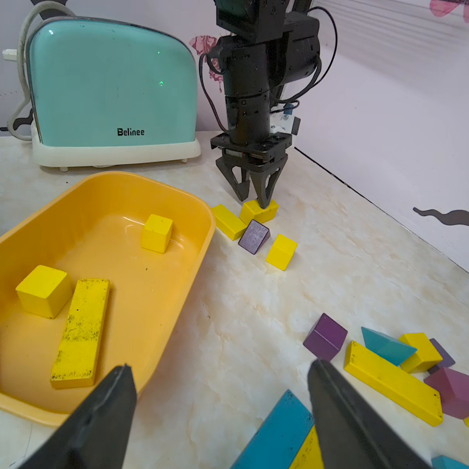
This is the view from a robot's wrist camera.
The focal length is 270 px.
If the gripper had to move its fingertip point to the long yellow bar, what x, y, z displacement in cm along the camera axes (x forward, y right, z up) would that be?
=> (17.0, 17.2, -9.5)
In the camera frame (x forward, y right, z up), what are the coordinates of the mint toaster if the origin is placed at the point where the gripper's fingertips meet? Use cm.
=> (29.2, -15.4, 24.3)
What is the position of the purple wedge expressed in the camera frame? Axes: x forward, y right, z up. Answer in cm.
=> (37.9, 4.6, -1.3)
